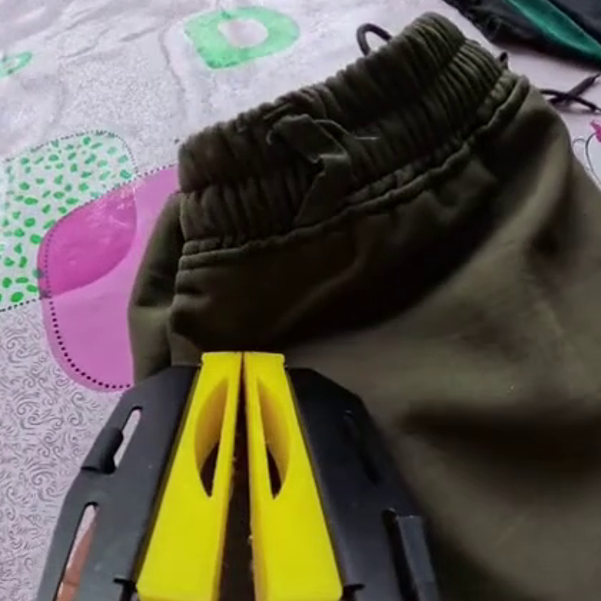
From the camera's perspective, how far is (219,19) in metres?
0.312

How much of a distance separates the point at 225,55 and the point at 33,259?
8.50 inches

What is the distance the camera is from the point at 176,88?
0.276m

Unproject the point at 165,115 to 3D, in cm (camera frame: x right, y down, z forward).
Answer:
(-9.1, -13.6, 26.5)

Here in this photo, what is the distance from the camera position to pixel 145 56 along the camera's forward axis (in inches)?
11.53

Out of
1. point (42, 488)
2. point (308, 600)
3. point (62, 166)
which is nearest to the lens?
point (308, 600)

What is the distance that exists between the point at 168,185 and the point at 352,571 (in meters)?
0.236

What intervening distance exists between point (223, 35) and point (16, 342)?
0.958ft

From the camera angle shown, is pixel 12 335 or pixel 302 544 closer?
pixel 302 544

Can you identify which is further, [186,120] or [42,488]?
[186,120]

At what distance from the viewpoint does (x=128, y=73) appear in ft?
0.934

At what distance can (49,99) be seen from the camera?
277 mm

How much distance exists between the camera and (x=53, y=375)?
7.62 inches

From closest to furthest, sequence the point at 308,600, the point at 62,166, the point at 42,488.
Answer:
the point at 308,600 < the point at 42,488 < the point at 62,166

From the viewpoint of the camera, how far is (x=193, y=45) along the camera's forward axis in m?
0.298

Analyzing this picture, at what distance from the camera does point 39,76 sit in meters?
0.289

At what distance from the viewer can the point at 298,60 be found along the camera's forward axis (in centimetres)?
29.0

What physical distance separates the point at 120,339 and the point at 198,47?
25.1 centimetres

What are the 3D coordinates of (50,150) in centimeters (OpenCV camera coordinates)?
(-17.9, -12.0, 25.4)

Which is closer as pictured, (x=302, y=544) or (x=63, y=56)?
(x=302, y=544)

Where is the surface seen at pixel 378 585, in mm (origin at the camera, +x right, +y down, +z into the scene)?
(16, 49, 60)

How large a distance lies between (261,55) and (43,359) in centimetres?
27.5

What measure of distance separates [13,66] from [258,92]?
0.854 feet
